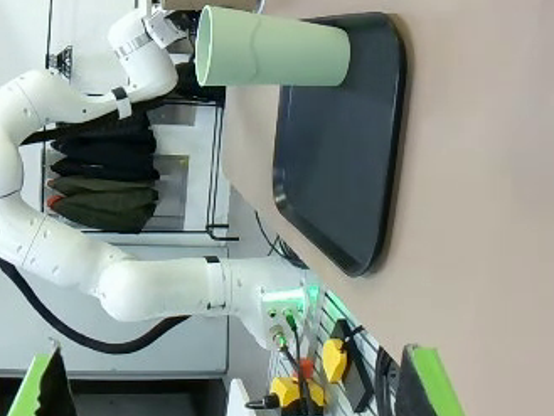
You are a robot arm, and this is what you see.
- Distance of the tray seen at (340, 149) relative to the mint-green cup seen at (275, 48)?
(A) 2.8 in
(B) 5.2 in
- (B) 5.2 in
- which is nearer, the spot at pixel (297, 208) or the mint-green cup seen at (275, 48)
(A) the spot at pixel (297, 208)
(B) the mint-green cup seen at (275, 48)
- (B) the mint-green cup seen at (275, 48)
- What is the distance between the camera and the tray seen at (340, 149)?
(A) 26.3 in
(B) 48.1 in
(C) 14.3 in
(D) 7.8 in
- (A) 26.3 in
